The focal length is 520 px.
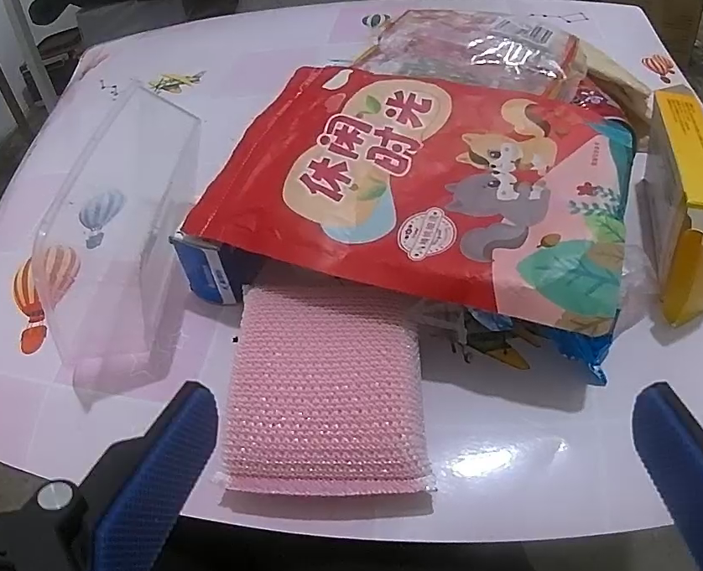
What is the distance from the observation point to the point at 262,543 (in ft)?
0.693

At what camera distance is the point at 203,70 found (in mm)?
503

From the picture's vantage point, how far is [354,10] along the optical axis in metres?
0.548

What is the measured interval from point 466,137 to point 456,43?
0.104 metres

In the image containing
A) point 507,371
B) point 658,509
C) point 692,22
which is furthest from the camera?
point 692,22

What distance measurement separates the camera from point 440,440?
221mm

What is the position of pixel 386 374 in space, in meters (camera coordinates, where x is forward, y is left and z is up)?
(0.210, -0.014, -0.037)

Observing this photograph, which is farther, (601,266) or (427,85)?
(427,85)

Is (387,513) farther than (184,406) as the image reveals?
Yes

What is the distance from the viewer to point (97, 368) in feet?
0.883

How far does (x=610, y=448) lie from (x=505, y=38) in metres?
0.260

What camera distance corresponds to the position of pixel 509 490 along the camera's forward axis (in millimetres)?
201

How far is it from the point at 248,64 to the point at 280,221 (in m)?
0.328

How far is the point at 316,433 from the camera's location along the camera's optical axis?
19.7 centimetres

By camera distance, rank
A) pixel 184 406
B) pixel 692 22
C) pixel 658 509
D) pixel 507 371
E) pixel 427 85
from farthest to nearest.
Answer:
pixel 692 22
pixel 427 85
pixel 507 371
pixel 658 509
pixel 184 406

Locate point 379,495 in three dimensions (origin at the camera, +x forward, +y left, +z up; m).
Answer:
(0.209, -0.010, -0.091)

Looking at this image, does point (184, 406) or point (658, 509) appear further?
point (658, 509)

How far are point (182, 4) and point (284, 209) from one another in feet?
3.454

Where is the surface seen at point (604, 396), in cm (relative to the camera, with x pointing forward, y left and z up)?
(22.0, -11.8, -5.5)

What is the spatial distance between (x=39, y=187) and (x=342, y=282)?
33.2 cm

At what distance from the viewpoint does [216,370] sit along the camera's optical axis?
0.261 metres

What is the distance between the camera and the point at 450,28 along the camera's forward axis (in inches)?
12.63

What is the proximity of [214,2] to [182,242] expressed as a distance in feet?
3.742
